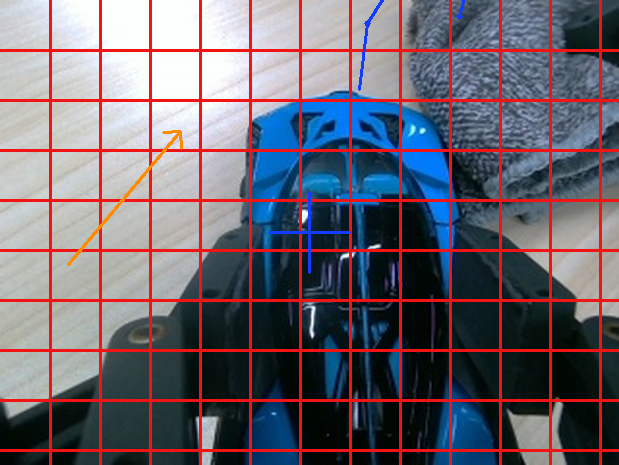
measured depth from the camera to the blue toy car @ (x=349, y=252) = 3 inches.
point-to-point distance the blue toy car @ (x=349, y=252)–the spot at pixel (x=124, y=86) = 6 inches.
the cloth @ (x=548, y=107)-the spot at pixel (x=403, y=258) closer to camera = The spot at pixel (x=403, y=258).
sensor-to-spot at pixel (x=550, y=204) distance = 6 inches.
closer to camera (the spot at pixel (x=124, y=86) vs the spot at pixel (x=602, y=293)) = The spot at pixel (x=602, y=293).
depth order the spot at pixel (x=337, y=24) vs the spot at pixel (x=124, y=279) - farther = The spot at pixel (x=337, y=24).
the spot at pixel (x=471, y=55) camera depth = 6 inches.
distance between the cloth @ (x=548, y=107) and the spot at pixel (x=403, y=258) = 3 inches.
